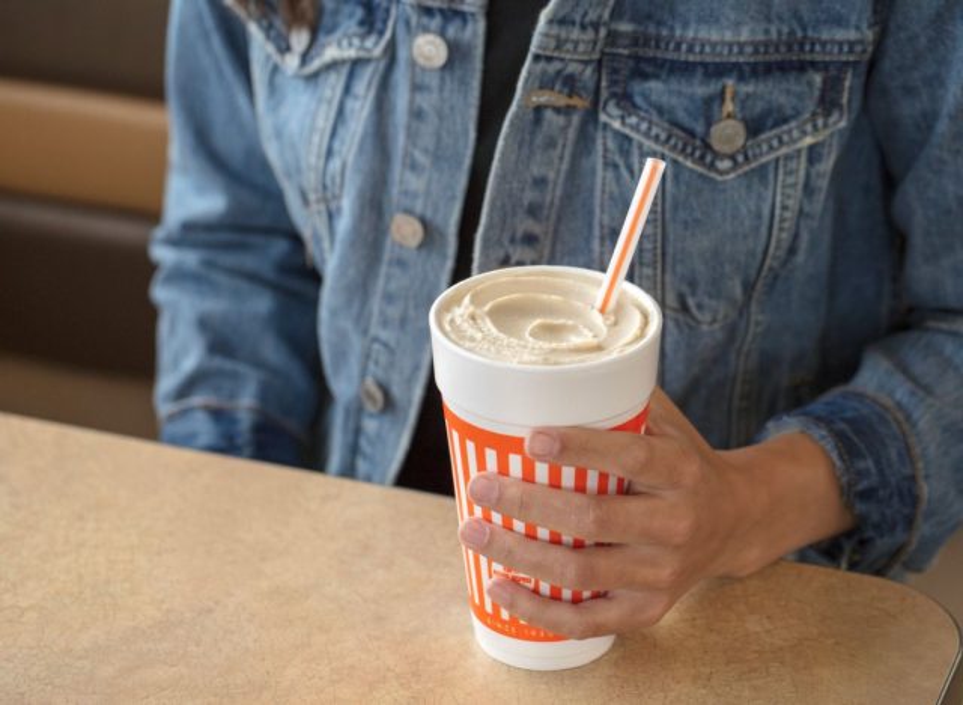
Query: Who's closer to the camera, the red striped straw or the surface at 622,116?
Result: red striped straw
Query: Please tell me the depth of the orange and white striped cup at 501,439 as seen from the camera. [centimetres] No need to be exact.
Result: 84
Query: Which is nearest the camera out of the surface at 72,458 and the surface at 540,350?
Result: surface at 540,350
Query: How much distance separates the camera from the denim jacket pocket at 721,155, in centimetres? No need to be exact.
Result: 106
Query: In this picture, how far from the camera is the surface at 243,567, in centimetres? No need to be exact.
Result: 95
